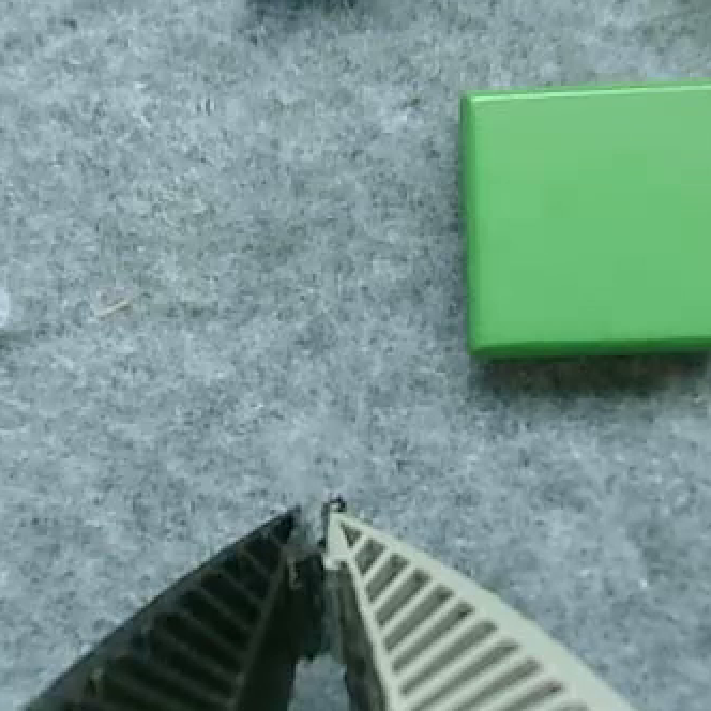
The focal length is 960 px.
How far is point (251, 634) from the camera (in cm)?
10.6
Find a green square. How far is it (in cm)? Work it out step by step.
Pixel: (602, 219)
Opposite edges: (598, 85), (610, 355)
Apparent span = √((610 − 598)² + (355 − 85)²) = 270 px
Actual span ≈ 3.5 cm
Distance = focal length × actual span / apparent span = 960 × 3.5 / 270 = 12.4 cm
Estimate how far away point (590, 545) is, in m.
0.131
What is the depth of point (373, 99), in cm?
13.7
